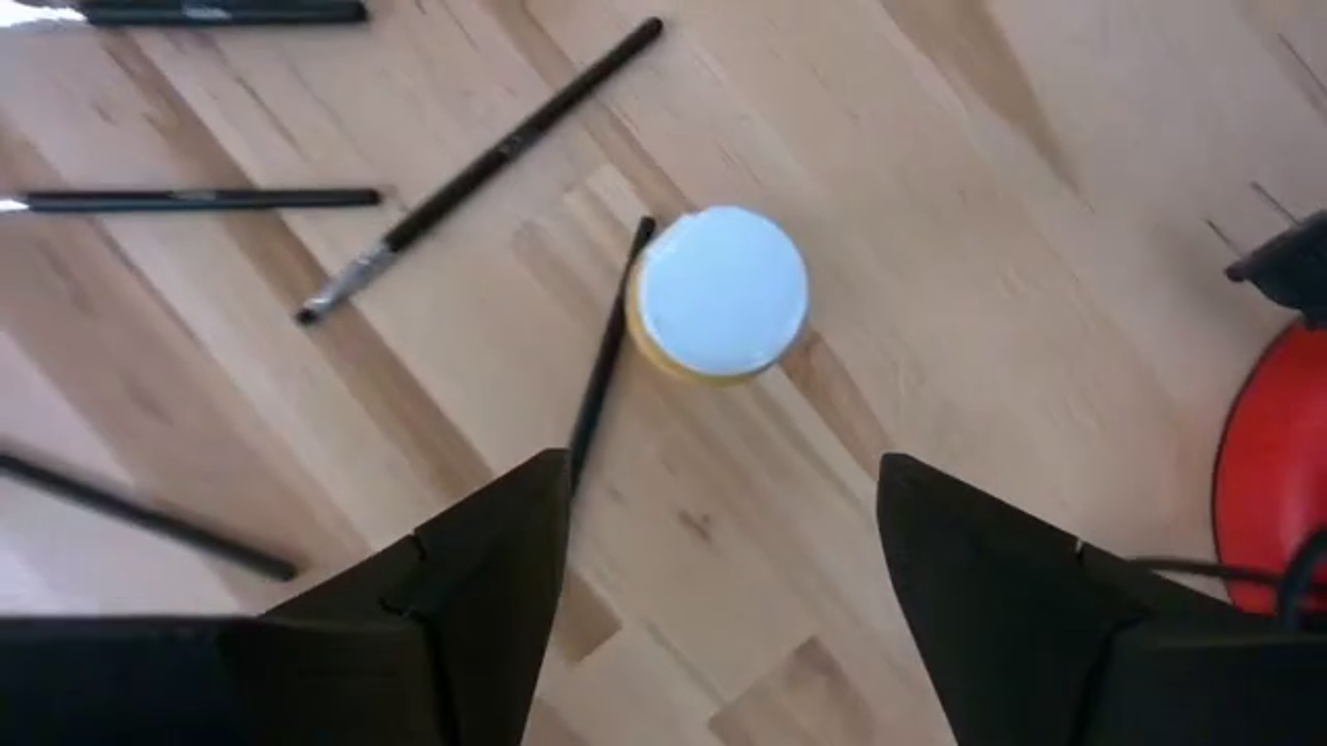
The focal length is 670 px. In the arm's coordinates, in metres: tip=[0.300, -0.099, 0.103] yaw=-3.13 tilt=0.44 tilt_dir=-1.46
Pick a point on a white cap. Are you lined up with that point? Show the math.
White cap: at (720, 276)
Going straight down, the gripper lands at: (718, 468)
Gap right in the picture: about -0.002 m
Gap up in the picture: about 0.035 m
Picture right, in the arm's axes = (cos(yaw), sin(yaw)) = (cos(-3.13), sin(-3.13)) = (-1.000, -0.012)
Picture up, in the arm's axes = (-sin(yaw), cos(yaw)) = (0.012, -1.000)
Move = gap right * picture right + gap up * picture up = -0.002 * (-1.000, -0.012) + 0.035 * (0.012, -1.000) = (0.002, -0.035) m
New position = tip + move = (0.300, -0.099) + (0.002, -0.035) = (0.302, -0.134) m
Length of the move = sqrt(0.002^2 + (-0.035)^2) = 0.035 m
Lined up (within 0.02 m)? 0.035 >= 0.02, so no
